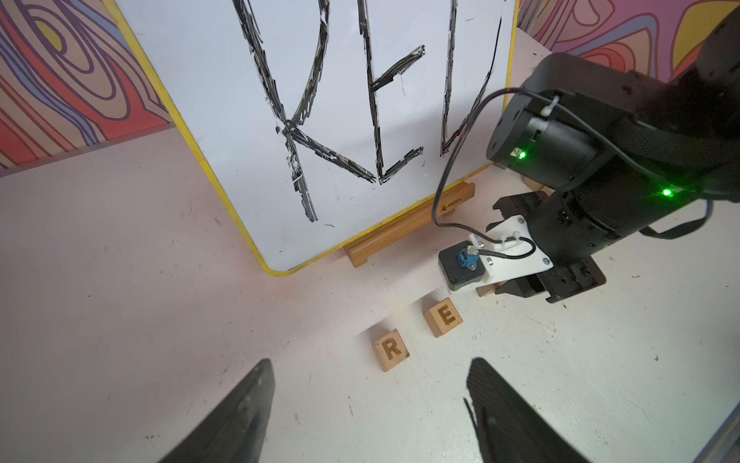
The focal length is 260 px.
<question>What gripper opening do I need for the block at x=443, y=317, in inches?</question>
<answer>1.4</answer>
